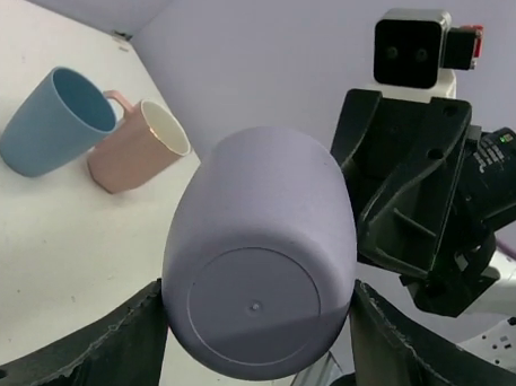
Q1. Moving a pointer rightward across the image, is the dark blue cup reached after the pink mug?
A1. No.

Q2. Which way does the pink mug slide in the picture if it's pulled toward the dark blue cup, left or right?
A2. Left.

